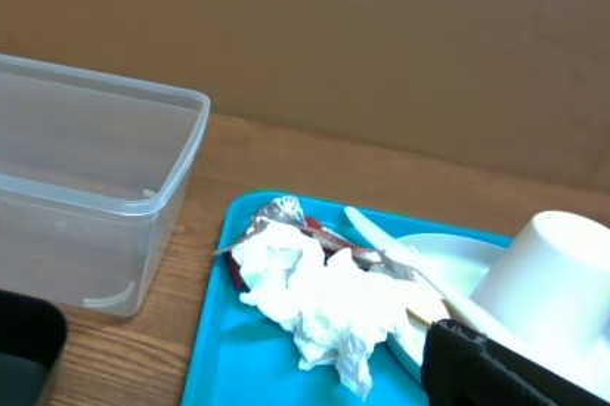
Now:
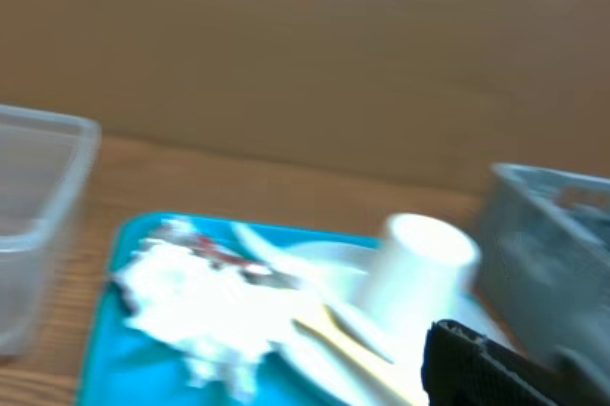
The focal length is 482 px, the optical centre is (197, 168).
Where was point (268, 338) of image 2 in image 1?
[382, 327]
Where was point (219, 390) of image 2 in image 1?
[330, 375]
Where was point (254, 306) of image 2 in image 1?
[369, 292]
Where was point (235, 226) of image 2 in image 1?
[348, 211]
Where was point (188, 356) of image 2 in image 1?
[297, 337]
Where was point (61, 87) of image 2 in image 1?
[170, 63]
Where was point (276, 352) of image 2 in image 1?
[388, 341]
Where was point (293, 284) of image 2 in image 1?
[407, 274]
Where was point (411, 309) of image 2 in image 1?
[551, 315]
